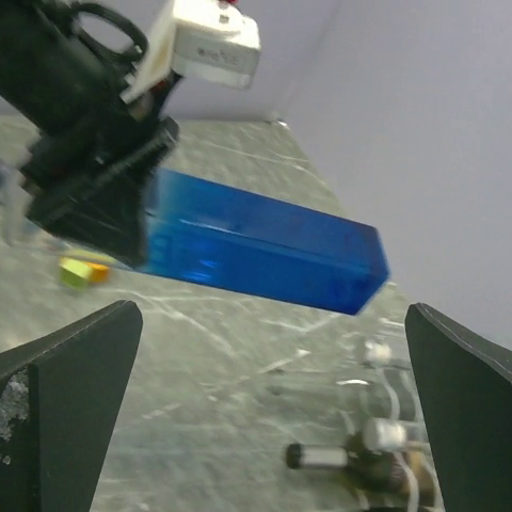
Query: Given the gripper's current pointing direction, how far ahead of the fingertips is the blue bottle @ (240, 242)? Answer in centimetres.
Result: 13.2 centimetres
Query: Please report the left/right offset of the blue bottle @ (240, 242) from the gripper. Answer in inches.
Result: Left by 1.1 inches
